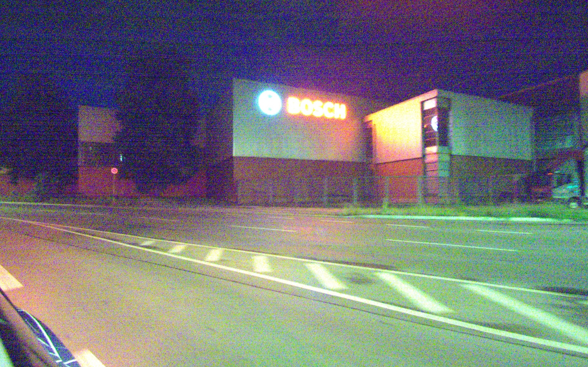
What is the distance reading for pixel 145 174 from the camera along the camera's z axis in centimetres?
3362

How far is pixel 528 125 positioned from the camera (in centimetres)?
3138

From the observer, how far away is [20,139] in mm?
39392

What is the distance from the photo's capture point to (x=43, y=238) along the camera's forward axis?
9527 millimetres

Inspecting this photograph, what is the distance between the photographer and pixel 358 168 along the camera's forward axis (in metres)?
34.7

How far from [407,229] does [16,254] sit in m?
11.0

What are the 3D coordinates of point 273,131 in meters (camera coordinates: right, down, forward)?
(-2.03, -4.97, 30.38)

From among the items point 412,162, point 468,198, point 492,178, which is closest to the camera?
point 492,178

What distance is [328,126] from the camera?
3319cm

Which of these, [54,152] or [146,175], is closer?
[146,175]

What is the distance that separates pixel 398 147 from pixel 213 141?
21488 mm

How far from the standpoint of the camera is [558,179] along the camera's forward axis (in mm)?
19172

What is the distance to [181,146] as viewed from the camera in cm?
3200

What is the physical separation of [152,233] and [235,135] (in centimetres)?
1951

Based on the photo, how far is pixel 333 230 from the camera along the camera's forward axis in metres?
10.5

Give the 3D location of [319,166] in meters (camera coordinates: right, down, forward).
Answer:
(2.65, -1.71, 32.54)

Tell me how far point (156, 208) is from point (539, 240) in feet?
71.1

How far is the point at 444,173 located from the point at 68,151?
48629 mm

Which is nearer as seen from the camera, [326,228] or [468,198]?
[326,228]

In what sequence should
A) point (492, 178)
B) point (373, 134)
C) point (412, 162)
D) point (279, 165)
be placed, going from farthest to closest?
point (373, 134) > point (279, 165) > point (412, 162) > point (492, 178)

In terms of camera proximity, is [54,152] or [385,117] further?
[54,152]

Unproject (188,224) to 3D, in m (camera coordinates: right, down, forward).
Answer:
(-4.36, 1.66, 12.64)

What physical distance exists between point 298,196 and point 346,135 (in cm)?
1187
